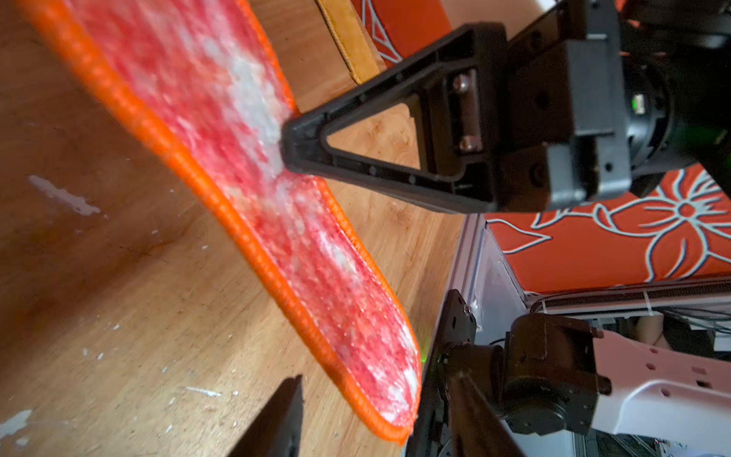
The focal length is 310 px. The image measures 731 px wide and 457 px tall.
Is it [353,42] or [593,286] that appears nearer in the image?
[353,42]

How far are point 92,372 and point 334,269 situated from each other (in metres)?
0.119

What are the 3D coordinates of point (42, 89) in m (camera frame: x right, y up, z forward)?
(-0.156, 0.063, 0.150)

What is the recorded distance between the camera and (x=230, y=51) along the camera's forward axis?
0.101 m

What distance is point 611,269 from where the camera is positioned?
1.774 feet

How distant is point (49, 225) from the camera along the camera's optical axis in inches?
5.63

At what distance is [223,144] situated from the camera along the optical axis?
0.100 metres

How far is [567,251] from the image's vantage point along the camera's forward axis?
0.553m

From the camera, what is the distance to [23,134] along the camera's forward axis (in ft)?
0.467

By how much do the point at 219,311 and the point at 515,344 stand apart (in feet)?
0.854

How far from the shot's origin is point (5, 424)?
0.124 metres

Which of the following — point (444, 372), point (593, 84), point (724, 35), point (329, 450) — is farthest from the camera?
point (444, 372)

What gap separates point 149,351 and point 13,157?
0.101 metres

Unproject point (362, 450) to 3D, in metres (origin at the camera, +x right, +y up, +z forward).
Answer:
(-0.002, -0.162, 0.249)

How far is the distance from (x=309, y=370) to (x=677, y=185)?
544mm

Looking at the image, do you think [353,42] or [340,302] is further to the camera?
[353,42]

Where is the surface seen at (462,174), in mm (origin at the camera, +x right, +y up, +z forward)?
(41, 22, 129)

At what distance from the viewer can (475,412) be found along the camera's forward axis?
77mm

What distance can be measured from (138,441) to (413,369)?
0.134 meters

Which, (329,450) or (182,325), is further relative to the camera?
(329,450)

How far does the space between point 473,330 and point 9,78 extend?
45.8 cm

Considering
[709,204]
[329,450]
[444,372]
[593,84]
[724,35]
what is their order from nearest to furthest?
[593,84]
[724,35]
[329,450]
[444,372]
[709,204]

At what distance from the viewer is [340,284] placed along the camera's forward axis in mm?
135
